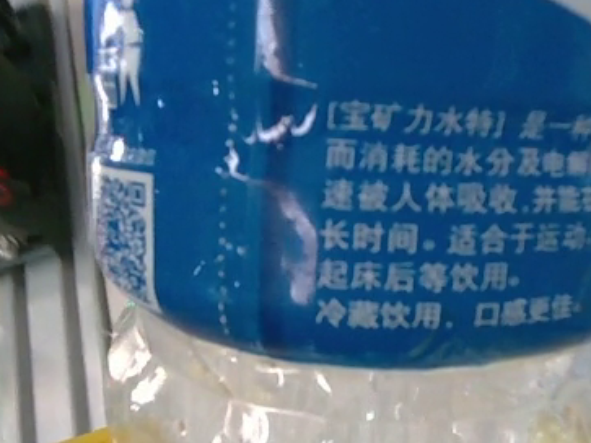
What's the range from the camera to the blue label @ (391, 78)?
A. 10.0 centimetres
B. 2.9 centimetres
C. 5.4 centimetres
C
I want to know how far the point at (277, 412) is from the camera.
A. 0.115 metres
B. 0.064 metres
B
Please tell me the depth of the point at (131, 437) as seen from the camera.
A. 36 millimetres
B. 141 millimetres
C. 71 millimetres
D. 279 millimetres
C
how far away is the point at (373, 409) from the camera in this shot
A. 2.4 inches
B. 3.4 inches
A
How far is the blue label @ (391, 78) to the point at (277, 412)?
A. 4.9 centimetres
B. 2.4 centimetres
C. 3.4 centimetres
C
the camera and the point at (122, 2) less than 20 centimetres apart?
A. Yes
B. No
A
